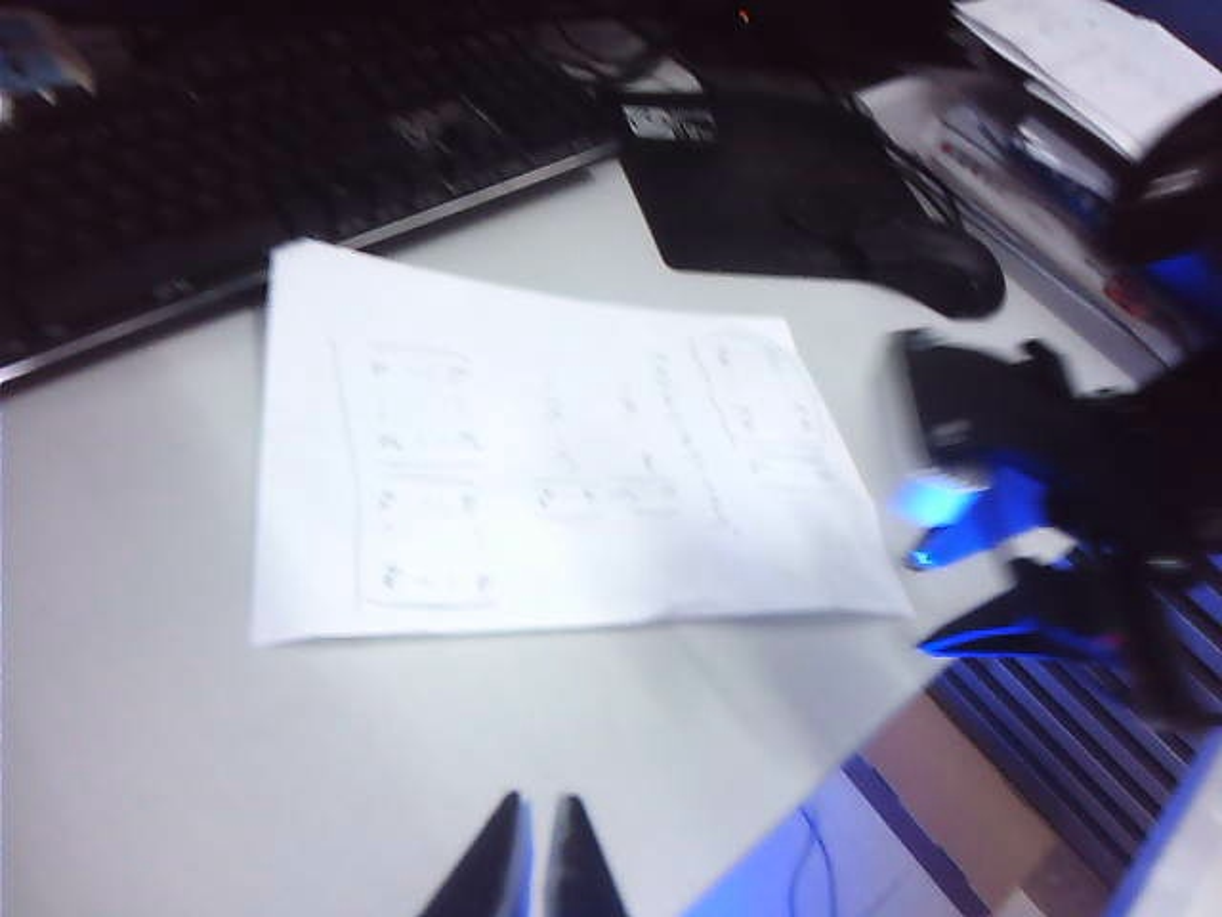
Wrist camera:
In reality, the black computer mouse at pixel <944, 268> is 5.0 centimetres wide.
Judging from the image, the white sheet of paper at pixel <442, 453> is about 29.7 centimetres long.
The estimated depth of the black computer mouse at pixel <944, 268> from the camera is 58.1 centimetres.
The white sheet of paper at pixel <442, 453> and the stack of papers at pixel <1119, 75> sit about 57.2 centimetres from each other.
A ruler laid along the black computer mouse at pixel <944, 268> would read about 11.0 centimetres.
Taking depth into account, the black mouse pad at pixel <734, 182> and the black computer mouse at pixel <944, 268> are 16.1 centimetres apart.
